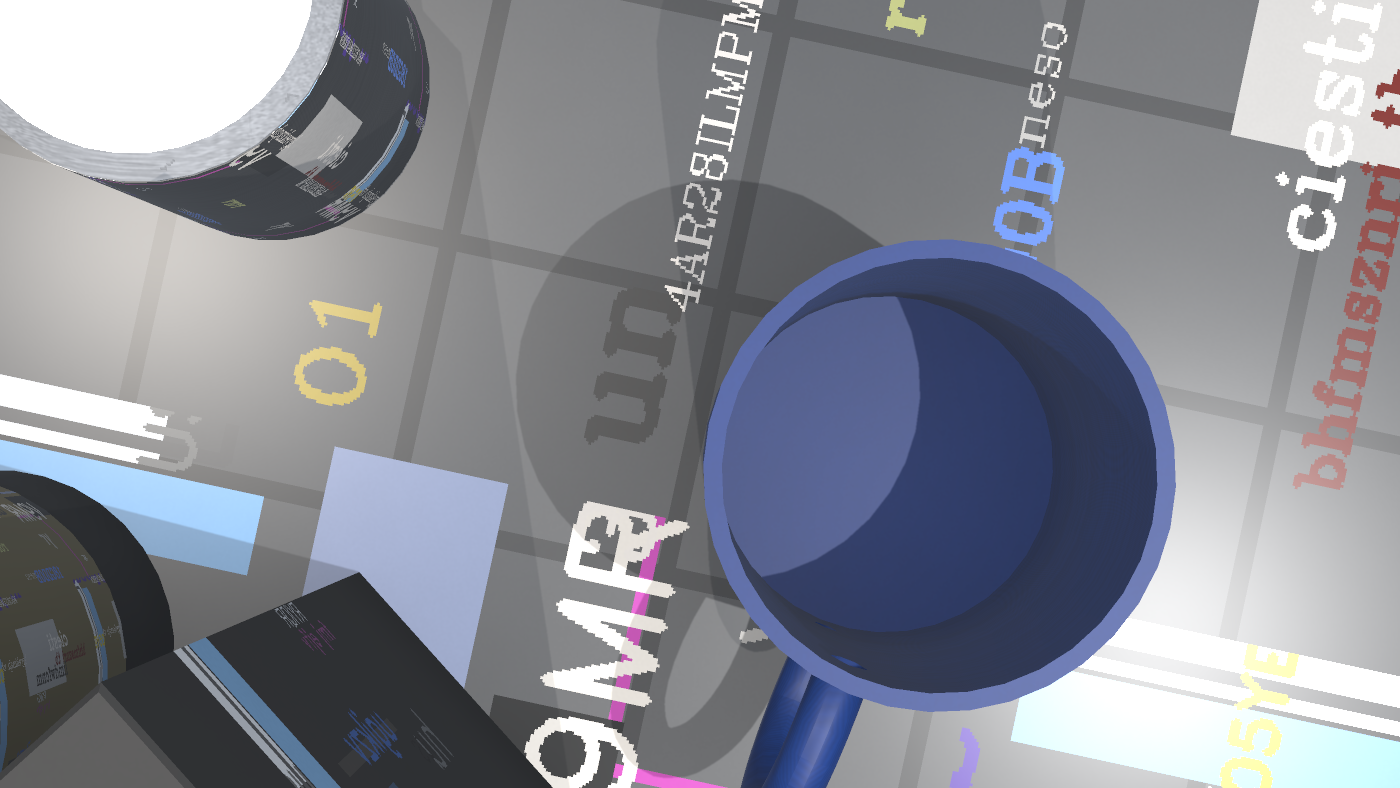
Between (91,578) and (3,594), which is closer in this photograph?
(3,594)

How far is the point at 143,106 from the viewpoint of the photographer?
14.06 inches

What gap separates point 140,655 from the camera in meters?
0.45

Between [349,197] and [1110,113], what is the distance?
0.16 metres

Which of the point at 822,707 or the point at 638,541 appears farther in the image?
the point at 638,541

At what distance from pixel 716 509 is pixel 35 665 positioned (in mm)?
119

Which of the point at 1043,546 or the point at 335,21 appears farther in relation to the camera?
the point at 1043,546

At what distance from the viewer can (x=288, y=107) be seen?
0.36 metres

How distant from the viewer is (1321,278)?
47.9 centimetres

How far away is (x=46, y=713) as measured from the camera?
38.5 centimetres

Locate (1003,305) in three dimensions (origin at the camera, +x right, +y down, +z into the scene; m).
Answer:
(0.056, -0.016, 0.420)

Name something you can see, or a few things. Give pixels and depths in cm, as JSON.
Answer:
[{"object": "mug", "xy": [932, 489], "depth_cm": 47.4}]

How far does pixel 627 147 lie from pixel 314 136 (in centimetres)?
10.7

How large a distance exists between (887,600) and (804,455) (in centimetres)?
3.5

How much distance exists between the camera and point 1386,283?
47.9 centimetres

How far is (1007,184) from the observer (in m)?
0.48

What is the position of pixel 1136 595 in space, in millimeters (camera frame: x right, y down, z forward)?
(70, 33, 365)

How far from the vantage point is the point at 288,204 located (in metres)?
0.42
